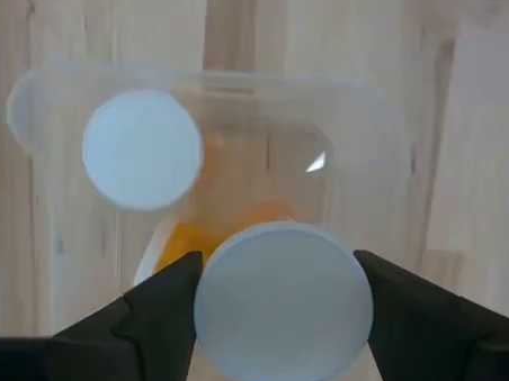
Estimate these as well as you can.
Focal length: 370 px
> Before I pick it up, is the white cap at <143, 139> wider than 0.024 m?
yes
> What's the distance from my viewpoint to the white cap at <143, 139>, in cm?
approx. 13.7 cm
